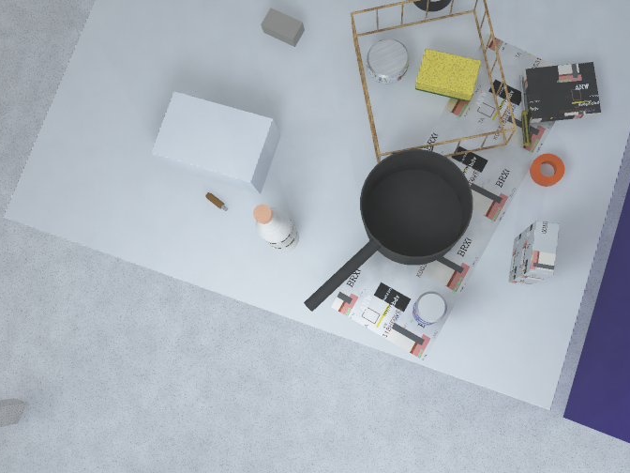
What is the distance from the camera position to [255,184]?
1203mm

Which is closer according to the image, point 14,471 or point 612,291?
point 612,291

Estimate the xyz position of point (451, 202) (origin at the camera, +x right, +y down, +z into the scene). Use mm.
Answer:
(266, -67, 1211)

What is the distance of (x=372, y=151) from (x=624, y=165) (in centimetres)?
97.7

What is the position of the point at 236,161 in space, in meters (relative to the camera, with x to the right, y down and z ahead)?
(-0.148, -0.141, 1.177)

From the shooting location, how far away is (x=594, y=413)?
4.894 feet

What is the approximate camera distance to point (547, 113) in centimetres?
120.4

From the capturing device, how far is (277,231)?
3.536ft

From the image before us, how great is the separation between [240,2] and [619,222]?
1.22 meters

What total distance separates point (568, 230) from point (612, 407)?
487 mm

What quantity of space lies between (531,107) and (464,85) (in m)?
0.14

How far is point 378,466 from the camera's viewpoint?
1.75 metres

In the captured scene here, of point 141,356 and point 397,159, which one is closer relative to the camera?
point 397,159

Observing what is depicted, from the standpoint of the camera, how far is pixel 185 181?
4.212 feet

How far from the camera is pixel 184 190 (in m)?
1.28

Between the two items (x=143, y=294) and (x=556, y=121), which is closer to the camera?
(x=556, y=121)

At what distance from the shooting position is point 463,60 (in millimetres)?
1222
